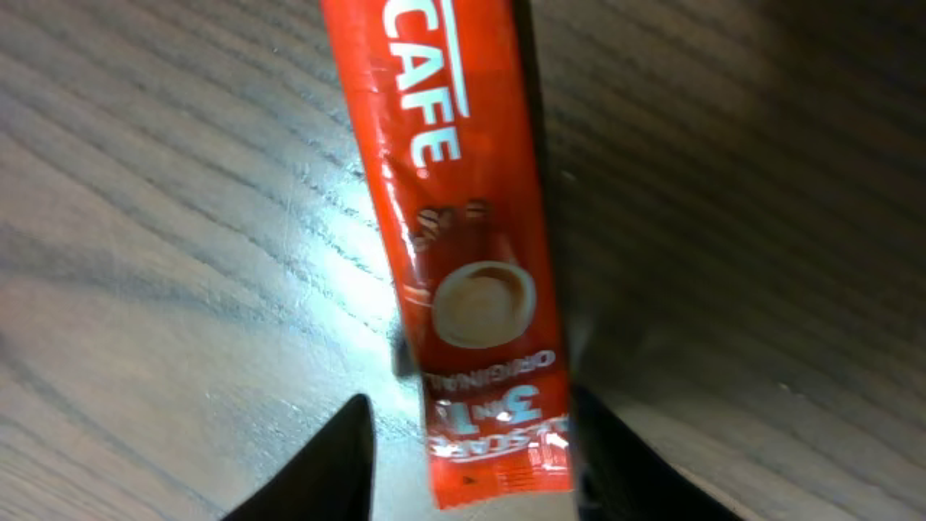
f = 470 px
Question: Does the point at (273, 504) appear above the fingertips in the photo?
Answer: no

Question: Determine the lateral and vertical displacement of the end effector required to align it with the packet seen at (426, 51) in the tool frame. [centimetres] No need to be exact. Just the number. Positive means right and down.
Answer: 0, -7

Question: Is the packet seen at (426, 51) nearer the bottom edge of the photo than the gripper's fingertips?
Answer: no

